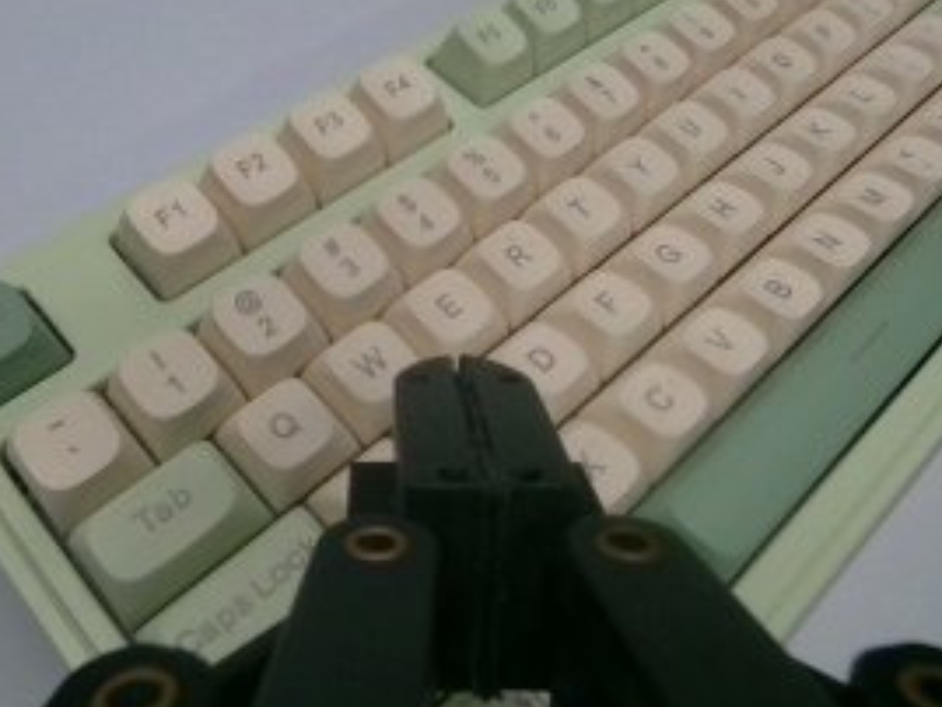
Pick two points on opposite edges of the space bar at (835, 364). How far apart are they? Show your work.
Actual size ≈ 1.7 cm
Edges: (809, 338), (878, 407)
Size in pixels = √((878 - 809)² + (407 - 338)²) = 98 px
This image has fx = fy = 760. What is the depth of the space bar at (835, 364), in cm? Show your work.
Depth = focal length × actual size / size in pixels = 760 × 1.7 / 98 = 13.2 cm
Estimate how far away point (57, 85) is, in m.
0.218
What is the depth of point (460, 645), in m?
0.076
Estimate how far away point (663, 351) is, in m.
0.139
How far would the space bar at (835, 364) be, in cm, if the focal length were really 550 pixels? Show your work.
Depth = focal length × actual size / size in pixels = 550 × 1.7 / 98 = 9.5 cm
